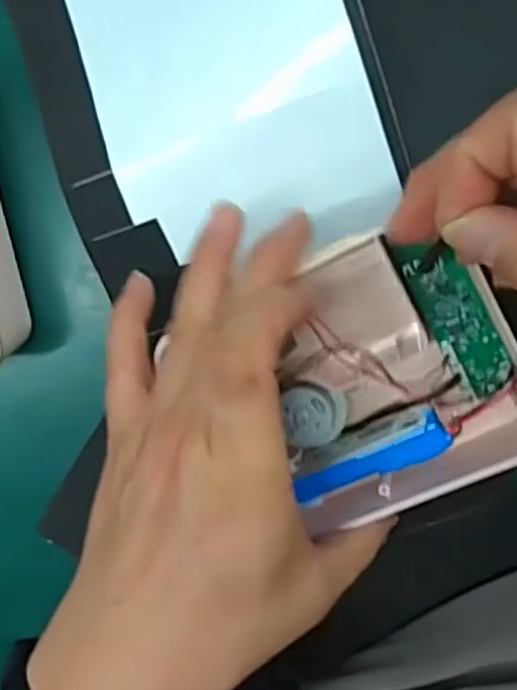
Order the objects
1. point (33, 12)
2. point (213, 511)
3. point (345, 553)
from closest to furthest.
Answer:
1. point (213, 511)
2. point (345, 553)
3. point (33, 12)

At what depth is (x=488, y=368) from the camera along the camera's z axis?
281 millimetres

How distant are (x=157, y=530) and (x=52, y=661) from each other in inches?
2.33

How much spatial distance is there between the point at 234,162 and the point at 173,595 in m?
0.17

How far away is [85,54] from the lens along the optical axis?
295 millimetres

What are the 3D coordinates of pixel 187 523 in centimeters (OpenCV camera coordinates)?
(-2.2, 5.5, 22.7)

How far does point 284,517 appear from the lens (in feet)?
0.75

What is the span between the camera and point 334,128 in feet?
0.94

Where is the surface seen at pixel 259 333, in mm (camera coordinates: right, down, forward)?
(0, -4, 221)

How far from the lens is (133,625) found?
9.13 inches

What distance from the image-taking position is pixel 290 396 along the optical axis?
0.28 metres

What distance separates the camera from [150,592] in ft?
0.76

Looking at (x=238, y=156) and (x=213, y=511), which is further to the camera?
(x=238, y=156)

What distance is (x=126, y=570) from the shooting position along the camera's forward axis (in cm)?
23.7

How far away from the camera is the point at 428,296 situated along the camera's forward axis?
282 millimetres

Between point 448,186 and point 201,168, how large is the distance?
122 mm

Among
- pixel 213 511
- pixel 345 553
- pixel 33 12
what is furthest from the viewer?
pixel 33 12

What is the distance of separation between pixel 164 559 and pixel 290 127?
0.17 m

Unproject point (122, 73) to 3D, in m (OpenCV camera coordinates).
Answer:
(-0.058, -0.115, 0.294)

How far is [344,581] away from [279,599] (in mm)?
39

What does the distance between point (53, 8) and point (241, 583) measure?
24.1cm

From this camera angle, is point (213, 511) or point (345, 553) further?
point (345, 553)
